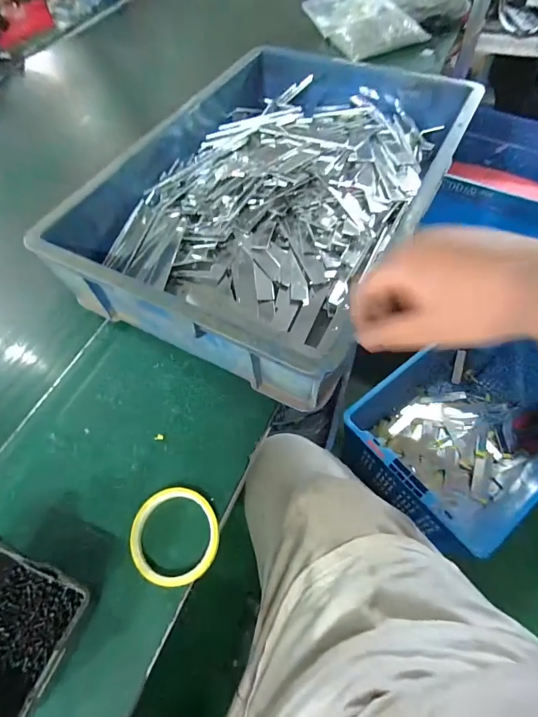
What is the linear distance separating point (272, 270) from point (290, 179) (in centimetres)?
15.7

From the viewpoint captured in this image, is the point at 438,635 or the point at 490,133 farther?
the point at 490,133

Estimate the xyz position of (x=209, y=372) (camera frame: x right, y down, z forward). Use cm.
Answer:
(-8.0, 1.9, 50.5)

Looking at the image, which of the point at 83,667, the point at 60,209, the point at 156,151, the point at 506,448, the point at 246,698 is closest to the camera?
the point at 83,667

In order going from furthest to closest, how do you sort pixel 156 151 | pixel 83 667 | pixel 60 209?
pixel 156 151 → pixel 60 209 → pixel 83 667

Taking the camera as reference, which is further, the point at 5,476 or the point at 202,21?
the point at 202,21

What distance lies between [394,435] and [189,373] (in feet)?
2.843

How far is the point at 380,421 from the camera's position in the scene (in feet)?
3.964

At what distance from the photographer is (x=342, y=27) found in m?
1.043

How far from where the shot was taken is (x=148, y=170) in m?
0.590

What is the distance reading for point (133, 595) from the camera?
0.375 meters

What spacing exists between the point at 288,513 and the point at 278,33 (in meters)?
1.398

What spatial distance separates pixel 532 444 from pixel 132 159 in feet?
4.232

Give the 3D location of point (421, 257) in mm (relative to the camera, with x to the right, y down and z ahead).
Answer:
(112, -74, 277)

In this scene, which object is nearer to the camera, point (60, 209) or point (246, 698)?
point (246, 698)

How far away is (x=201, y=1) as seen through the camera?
1139 mm

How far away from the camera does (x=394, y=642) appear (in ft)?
1.249

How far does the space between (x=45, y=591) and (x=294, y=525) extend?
297 mm

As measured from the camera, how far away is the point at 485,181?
50.05 inches

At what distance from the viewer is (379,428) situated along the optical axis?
1200 mm

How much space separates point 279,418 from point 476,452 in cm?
60.5

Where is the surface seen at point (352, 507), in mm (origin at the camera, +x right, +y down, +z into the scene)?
(111, 198, 503)

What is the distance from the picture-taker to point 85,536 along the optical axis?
1.350 ft
